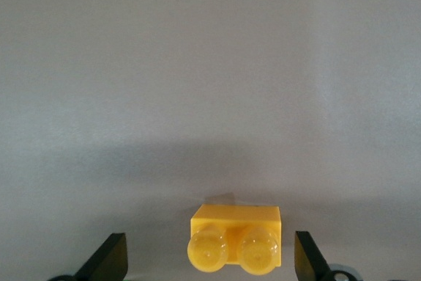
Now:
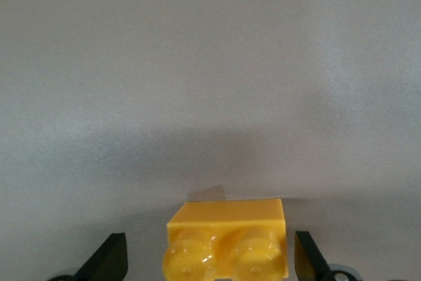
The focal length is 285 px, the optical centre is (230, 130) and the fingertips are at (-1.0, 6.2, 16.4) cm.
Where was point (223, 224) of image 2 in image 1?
[233, 221]
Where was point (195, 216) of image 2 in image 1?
[211, 215]
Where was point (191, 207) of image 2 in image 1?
[207, 207]
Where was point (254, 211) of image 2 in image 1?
[257, 214]
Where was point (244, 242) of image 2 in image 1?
[249, 236]
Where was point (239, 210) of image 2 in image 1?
[245, 213]
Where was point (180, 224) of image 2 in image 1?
[200, 219]
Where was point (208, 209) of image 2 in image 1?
[221, 210]
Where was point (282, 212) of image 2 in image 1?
[279, 216]
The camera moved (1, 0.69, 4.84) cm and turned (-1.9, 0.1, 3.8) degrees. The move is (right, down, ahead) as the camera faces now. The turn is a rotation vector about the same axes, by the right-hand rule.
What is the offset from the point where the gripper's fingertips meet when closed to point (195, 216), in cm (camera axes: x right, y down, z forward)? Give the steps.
In image 1: (211, 215)
Lens distortion: small
Without the rotation = (211, 215) rotated by (1.9, -0.1, -3.8) degrees = (216, 206)
Parallax in x = 216 - 195 = 21 px
Pixels from centre = 216 - 230 = -14 px
Depth = (focal length · move right - pixels from centre · move ahead) / parallax = (285 · 1 - (-14) · 4.84) / 21 = (285 - (-67.76)) / 21 = 352.76 / 21 = 16.8 cm
Right of the camera = (x - centre x) · depth / focal length = (195 - 230) · 16.8 / 285 = -2.1 cm
Down from the camera = (y - centre y) · depth / focal length = (216 - 130) · 16.8 / 285 = 5.1 cm
Offset = (right, down, depth) - fingertips = (-2.1, 5.1, 16.8) - (-1.0, 6.2, 16.4) = (-1.1, -1.1, 0.4) cm
Would the fingertips close on that exact spot? maybe
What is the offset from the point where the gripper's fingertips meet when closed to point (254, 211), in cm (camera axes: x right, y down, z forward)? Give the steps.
In image 1: (257, 214)
Lens distortion: small
Without the rotation = (257, 214) rotated by (1.9, -0.1, -3.8) degrees = (261, 202)
Parallax in y = 202 - 211 = -9 px, too small to triangulate
Depth ≈ 16.0 cm
Right of the camera = (x - centre x) · depth / focal length = (254 - 230) · 16.0 / 285 = 1.3 cm
Down from the camera = (y - centre y) · depth / focal length = (211 - 130) · 16.0 / 285 = 4.5 cm
Offset = (right, down, depth) - fingertips = (1.3, 4.5, 16.0) - (-1.0, 6.2, 16.4) = (2.3, -1.7, -0.4) cm
Would the fingertips close on that exact spot? maybe
